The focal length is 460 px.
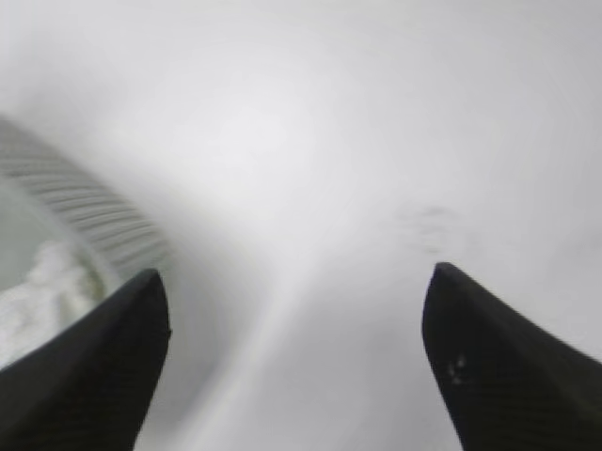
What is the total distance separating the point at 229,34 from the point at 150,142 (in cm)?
10.2

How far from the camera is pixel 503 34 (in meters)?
0.35

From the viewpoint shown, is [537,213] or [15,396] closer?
[15,396]

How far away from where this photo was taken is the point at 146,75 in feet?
1.16

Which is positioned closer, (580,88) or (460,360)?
(460,360)

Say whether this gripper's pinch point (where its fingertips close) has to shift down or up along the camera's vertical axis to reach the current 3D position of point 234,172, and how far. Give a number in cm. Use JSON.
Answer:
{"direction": "up", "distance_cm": 5.3}

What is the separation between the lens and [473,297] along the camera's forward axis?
9.9cm

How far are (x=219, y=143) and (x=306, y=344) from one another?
0.17 m

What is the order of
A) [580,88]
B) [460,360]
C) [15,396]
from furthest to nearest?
[580,88]
[460,360]
[15,396]

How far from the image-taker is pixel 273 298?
0.35 m

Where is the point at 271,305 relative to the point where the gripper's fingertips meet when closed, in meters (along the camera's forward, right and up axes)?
(0.227, -0.023, -0.048)

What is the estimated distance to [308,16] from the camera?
1.151ft

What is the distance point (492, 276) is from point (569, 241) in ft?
0.20

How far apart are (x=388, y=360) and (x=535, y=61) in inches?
9.81

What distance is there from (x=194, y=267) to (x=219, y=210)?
0.153 ft

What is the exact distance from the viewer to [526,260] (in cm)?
34.6

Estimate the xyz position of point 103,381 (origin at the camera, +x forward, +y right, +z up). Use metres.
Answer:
(0.084, -0.036, -0.031)

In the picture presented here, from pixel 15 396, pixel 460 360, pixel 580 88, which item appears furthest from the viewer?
pixel 580 88

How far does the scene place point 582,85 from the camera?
0.35 m

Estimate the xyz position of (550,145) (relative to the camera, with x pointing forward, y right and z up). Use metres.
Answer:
(0.346, 0.184, 0.047)

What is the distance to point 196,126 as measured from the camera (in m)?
0.35

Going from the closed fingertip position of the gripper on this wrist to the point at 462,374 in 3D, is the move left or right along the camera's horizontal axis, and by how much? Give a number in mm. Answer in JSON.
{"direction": "right", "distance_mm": 35}

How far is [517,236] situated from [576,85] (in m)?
0.12

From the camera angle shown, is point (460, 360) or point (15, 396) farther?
point (460, 360)

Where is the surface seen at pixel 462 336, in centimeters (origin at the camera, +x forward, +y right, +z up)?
(9.9, 3.4, -2.7)

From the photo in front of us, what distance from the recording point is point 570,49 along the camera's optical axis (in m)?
0.35

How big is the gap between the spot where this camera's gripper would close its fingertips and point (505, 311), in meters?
0.05
